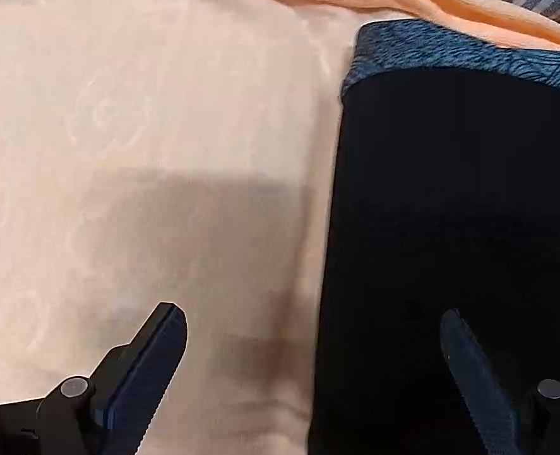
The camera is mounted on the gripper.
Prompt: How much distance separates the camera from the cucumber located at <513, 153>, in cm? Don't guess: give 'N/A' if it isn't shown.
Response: N/A

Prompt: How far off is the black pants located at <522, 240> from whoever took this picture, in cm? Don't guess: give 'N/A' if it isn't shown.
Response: 13.4 centimeters

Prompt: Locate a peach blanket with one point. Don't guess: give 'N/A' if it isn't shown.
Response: <67, 164>

